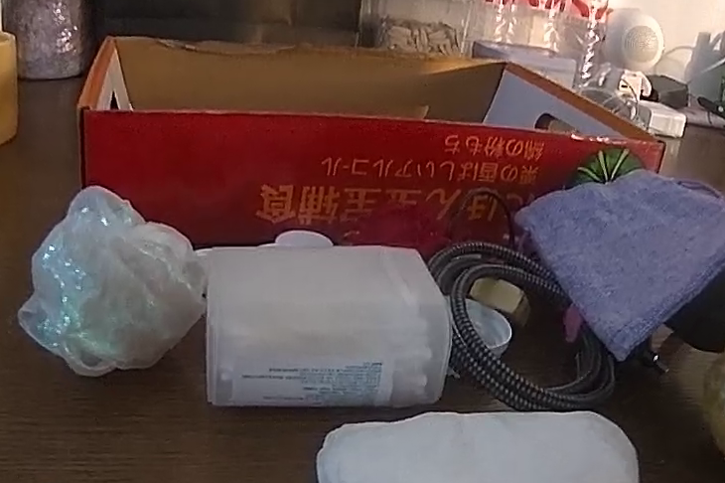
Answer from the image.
Quick one: is the plastic bag @ <119, 283> under 0.15m wide? (yes/no)
Yes.
Could you check which is nearer to the camera, the plastic bag @ <119, 283> or the red cardboard box?
The plastic bag.
